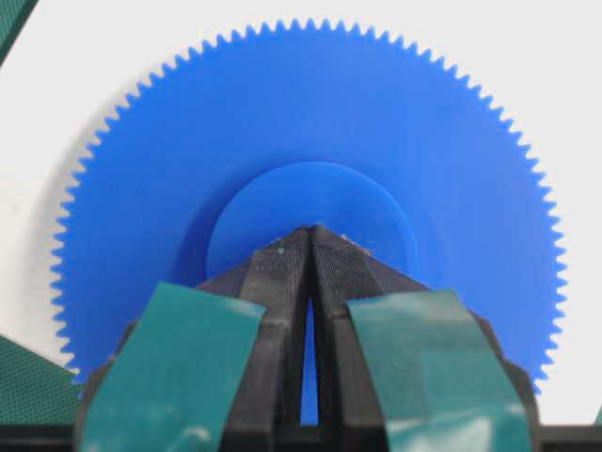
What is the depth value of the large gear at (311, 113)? 16.1 centimetres
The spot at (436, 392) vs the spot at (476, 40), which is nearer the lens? the spot at (436, 392)
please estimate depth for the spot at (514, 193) 16.2 centimetres
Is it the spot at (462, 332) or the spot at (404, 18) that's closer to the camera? the spot at (462, 332)
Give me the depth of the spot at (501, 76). 16.5 centimetres
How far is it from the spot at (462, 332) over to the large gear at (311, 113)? 9.5 centimetres
